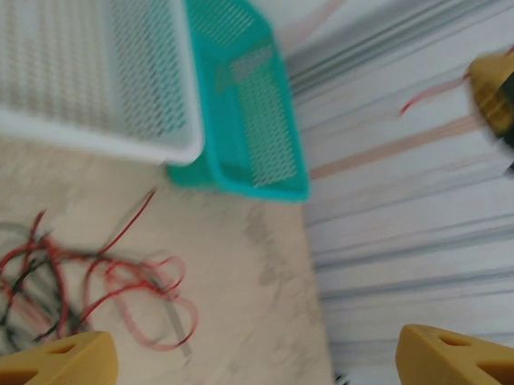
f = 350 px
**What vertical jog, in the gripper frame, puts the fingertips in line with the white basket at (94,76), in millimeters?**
Go 37 mm up.

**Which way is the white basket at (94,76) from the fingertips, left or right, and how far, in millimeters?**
That's 188 mm to the left.

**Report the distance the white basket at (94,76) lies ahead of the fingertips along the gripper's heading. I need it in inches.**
14.7 in more.

